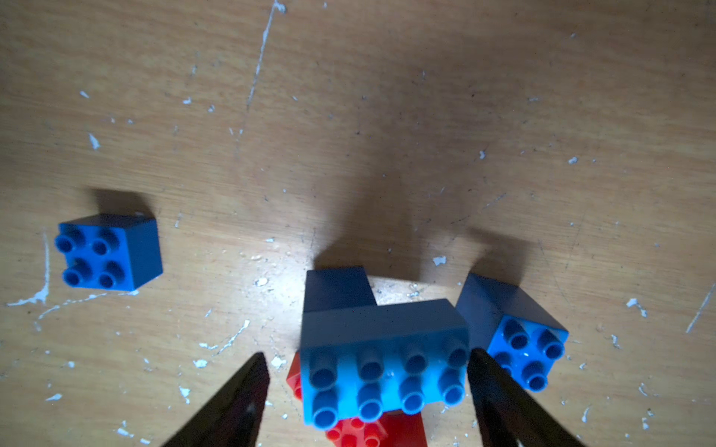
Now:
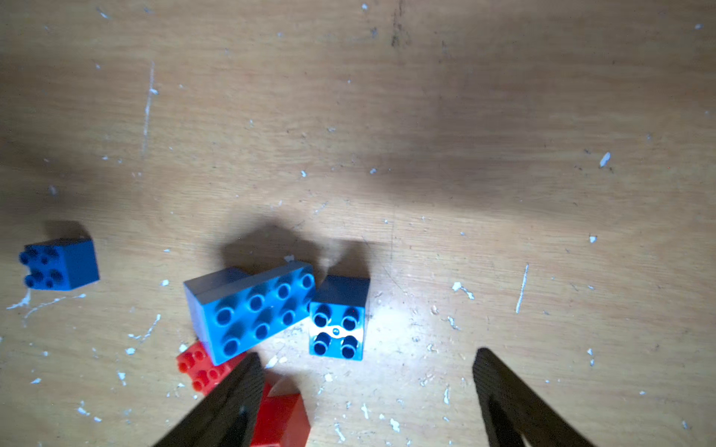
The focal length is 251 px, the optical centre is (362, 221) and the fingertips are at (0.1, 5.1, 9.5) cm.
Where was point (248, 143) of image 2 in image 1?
[414, 104]
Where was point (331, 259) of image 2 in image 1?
[492, 264]
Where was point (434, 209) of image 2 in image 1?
[632, 214]
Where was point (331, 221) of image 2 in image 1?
[504, 219]
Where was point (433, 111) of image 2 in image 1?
[668, 91]
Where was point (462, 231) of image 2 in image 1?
[657, 242]
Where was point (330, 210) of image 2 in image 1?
[506, 205]
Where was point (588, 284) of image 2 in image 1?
out of view
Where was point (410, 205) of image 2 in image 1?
[606, 207]
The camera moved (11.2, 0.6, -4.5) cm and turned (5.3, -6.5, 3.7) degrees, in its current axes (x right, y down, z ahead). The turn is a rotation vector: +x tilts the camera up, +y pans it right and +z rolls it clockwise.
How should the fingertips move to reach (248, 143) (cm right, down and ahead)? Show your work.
In image 1: (414, 104)
Lens distortion: small
Without the rotation = (414, 104) rotated by (-5.3, 6.5, -3.7) degrees = (435, 124)
Shift in x = 435 - 248 = 187 px
Pixels from centre = 435 - 362 = 73 px
Depth = (focal length * move right - pixels from centre * move ahead) / shift = (251 * 11.2 - 73 * (-4.5)) / 187 = (2811.2 - (-328.5)) / 187 = 3139.7 / 187 = 16.8 cm
Right of the camera ≈ -7.6 cm
Down from the camera ≈ -4.9 cm
Offset = (right, down, depth) - fingertips = (-7.6, -4.9, 16.8) - (0.1, 5.1, 9.5) = (-7.7, -10.0, 7.3) cm
Between the fingers? no
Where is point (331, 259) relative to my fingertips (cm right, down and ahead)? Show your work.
In image 1: (492, 264)
Lens distortion: small
Without the rotation = (492, 264) rotated by (-5.3, 6.5, -3.7) degrees = (537, 282)
Shift in x = 537 - 331 = 206 px
Pixels from centre = 537 - 362 = 175 px
Depth = (focal length * move right - pixels from centre * move ahead) / shift = (251 * 11.2 - 175 * (-4.5)) / 206 = (2811.2 - (-787.5)) / 206 = 3598.7 / 206 = 17.5 cm
Right of the camera ≈ -2.1 cm
Down from the camera ≈ 2.4 cm
Offset = (right, down, depth) - fingertips = (-2.1, 2.4, 17.5) - (0.1, 5.1, 9.5) = (-2.2, -2.7, 8.0) cm
Between the fingers? no
